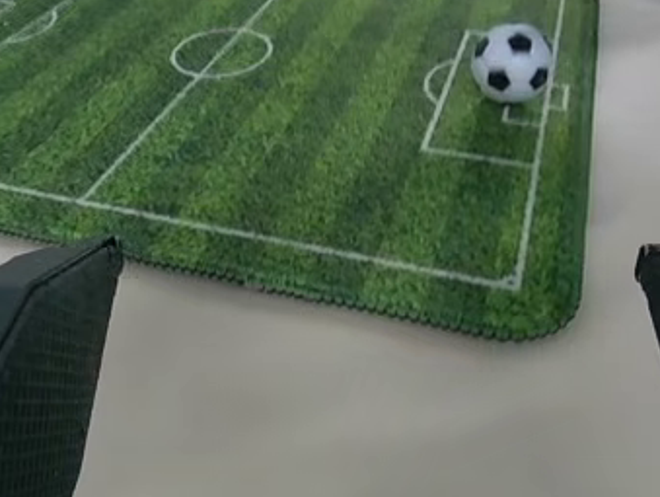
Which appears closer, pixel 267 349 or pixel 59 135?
pixel 267 349

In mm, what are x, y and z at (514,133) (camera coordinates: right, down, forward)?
(49, -31, 205)

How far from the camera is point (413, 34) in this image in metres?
0.253

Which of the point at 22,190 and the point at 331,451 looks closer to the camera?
the point at 331,451

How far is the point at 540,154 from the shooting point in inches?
7.74

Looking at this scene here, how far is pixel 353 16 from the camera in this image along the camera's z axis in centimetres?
26.2

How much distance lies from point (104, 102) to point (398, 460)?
0.140m

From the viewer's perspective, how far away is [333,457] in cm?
13.2

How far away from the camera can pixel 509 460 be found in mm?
130

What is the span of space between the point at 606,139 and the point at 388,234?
7.4cm

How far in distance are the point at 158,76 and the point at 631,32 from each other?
159 millimetres

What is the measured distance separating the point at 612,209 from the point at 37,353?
14.6 cm

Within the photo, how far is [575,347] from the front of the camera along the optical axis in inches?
5.87

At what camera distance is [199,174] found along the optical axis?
0.191m

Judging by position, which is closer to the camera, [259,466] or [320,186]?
[259,466]

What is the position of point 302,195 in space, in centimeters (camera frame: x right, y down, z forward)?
(-0.7, -1.3, 18.4)

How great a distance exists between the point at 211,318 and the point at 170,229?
0.094ft

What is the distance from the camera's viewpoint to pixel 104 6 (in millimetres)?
271

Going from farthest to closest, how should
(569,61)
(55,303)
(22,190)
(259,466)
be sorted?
(569,61), (22,190), (259,466), (55,303)

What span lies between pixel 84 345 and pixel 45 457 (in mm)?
16

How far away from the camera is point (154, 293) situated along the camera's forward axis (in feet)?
0.534

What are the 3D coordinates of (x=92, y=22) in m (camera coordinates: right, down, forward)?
(-0.082, -0.078, 0.261)

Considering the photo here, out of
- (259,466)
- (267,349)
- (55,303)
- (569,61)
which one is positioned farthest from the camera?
(569,61)
